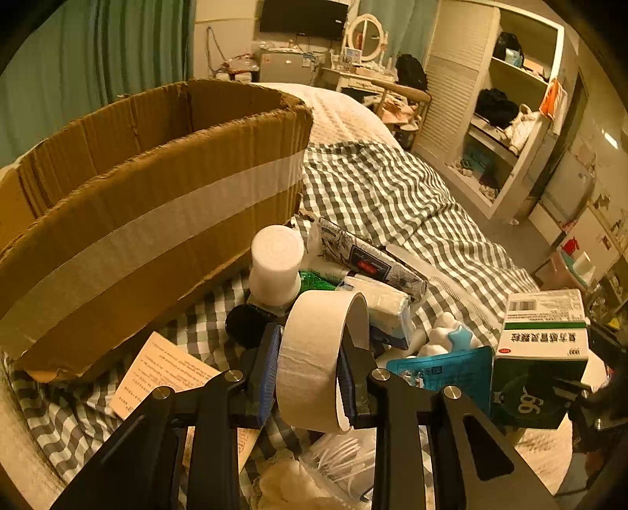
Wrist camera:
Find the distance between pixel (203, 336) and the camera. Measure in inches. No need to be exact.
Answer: Roughly 8 inches.
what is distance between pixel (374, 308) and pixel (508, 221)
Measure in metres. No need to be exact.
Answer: Straight line: 2.65 metres.
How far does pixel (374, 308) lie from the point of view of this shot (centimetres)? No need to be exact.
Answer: That's 17 centimetres.
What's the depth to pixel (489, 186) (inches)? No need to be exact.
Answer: Looks like 72 inches.
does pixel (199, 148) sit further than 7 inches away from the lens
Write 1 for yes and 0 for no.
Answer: 0
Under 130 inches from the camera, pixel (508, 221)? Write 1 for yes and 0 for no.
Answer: 1
